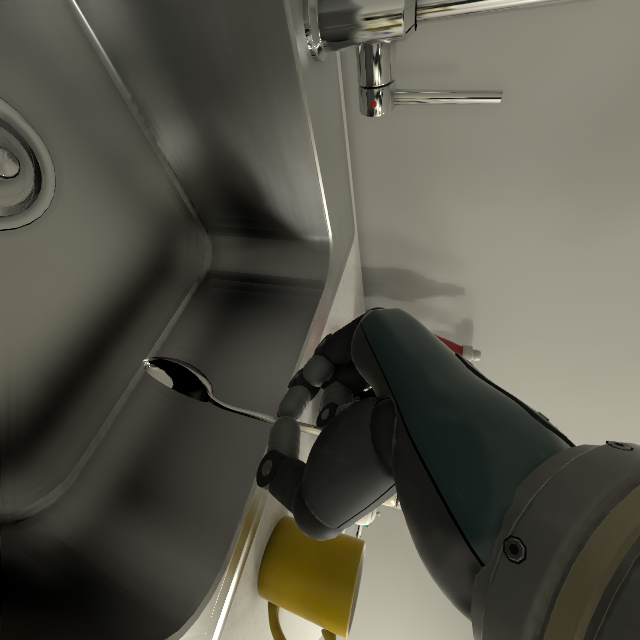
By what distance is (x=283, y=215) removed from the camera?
376 millimetres

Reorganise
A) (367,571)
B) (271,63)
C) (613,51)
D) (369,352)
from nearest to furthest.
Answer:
(369,352)
(271,63)
(613,51)
(367,571)

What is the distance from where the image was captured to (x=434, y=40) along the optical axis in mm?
307

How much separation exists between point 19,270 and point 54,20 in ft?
0.620

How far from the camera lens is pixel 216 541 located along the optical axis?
260mm

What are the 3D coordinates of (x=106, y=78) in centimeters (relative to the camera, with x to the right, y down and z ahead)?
(-18.7, -21.2, 27.9)

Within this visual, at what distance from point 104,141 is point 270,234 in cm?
18.4

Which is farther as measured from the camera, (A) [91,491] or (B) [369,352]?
(A) [91,491]

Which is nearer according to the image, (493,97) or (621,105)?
(493,97)

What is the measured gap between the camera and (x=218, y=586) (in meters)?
0.242

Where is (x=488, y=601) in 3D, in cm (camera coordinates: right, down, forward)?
(2.9, 4.8, 5.5)

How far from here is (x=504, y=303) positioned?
56.5cm

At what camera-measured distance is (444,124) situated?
0.363 m

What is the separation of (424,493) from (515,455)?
2.1 cm

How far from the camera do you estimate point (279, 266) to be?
42.0 cm

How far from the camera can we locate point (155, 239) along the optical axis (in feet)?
1.154

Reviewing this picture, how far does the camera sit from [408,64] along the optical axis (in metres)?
0.328

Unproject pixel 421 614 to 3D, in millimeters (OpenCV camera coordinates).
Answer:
(1070, 3105, 3353)

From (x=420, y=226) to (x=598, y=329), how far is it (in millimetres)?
373

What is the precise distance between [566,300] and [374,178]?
375 millimetres

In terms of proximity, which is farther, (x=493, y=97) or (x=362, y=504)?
(x=493, y=97)

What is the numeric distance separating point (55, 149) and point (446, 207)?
43.3 cm

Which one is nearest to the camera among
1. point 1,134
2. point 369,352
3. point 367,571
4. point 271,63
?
point 369,352
